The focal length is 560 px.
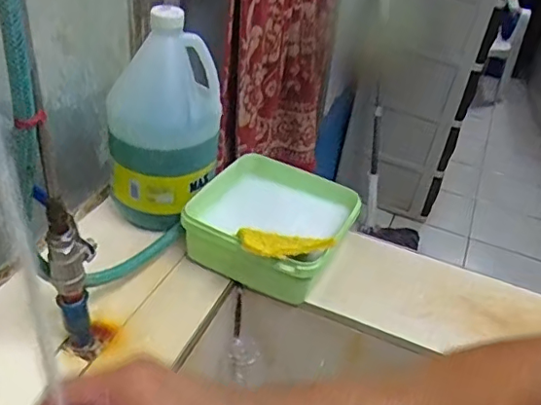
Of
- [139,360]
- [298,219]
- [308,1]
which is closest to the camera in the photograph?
[139,360]

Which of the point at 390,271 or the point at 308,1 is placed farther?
the point at 308,1

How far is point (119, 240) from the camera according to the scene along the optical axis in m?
0.80

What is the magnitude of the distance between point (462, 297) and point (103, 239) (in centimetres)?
51.1

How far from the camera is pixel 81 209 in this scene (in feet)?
2.68

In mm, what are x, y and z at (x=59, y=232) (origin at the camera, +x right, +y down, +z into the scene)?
(-197, 28, 523)

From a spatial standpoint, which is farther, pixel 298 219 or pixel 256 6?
pixel 256 6

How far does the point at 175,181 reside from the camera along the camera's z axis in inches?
29.68

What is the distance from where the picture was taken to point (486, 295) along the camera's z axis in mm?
793

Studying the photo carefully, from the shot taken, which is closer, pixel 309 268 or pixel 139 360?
pixel 139 360

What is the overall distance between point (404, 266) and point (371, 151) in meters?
1.93

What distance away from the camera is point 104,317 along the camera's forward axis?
668 millimetres

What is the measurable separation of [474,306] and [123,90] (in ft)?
1.83

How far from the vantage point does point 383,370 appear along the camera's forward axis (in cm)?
76.5

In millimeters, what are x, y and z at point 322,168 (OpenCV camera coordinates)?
(234, -151, 2511)

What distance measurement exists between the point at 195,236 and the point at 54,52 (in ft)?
0.93

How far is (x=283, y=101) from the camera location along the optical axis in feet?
4.99

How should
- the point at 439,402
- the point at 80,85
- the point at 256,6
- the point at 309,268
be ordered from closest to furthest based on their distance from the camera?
the point at 439,402, the point at 309,268, the point at 80,85, the point at 256,6

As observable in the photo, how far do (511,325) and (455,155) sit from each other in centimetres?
216.5

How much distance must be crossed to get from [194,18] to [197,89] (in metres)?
0.19

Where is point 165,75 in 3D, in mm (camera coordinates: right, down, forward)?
(-130, -158, 694)

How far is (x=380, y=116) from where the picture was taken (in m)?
2.48

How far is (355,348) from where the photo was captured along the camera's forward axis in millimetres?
746
